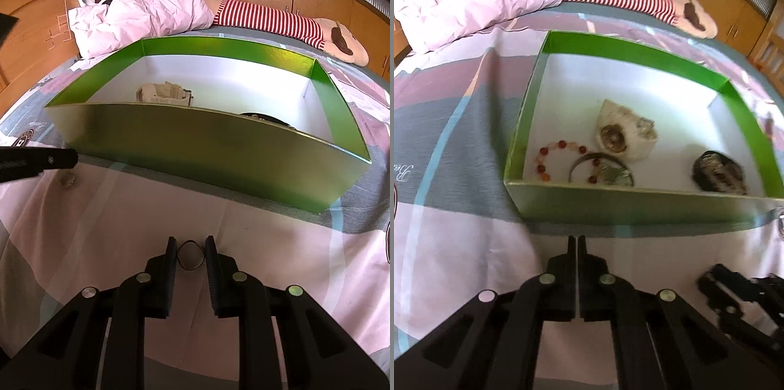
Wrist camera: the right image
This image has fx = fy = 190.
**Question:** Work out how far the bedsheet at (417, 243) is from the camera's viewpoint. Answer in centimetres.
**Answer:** I'd estimate 12.0cm.

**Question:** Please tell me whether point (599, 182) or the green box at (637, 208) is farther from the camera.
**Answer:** Point (599, 182) is further away.

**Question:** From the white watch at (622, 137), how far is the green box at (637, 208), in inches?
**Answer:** approx 2.8in

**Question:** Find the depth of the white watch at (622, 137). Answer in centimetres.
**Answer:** Maybe 16.2cm.

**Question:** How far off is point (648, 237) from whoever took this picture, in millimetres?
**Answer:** I'd estimate 162mm.

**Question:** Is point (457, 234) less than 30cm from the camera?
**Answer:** yes

